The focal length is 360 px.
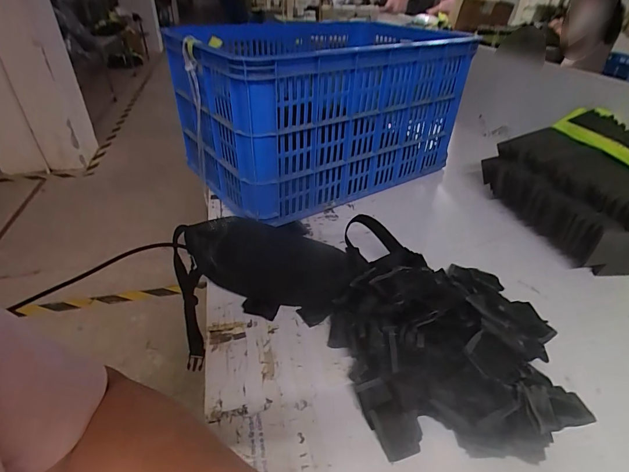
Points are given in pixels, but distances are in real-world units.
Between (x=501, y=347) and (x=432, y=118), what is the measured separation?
0.61 m

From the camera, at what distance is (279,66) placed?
586mm

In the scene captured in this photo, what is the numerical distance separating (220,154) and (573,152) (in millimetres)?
680

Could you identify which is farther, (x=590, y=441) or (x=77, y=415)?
(x=590, y=441)

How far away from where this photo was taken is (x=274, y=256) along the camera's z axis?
594mm

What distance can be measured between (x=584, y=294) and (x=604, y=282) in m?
0.06

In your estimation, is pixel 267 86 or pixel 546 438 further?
pixel 267 86

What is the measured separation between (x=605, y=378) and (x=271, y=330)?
440 mm

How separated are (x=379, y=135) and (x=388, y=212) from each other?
0.638ft

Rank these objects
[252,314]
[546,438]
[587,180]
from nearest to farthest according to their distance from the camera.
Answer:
1. [546,438]
2. [252,314]
3. [587,180]

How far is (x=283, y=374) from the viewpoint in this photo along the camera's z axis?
461 millimetres

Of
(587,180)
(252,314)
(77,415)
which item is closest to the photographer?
(77,415)

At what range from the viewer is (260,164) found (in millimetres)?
655

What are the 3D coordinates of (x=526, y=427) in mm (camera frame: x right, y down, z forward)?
(224, 202, 382)

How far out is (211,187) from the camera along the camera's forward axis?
2.900 ft

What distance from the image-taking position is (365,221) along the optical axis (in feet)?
1.84

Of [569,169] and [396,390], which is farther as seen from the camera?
[569,169]

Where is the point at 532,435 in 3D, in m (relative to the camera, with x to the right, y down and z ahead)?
(0.228, 0.210, 0.380)

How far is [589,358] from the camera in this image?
1.610ft

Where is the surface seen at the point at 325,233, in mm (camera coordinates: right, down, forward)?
(22, -4, 728)

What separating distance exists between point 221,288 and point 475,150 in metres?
1.00

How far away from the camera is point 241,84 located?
56.2 cm

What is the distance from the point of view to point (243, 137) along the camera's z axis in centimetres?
62.5
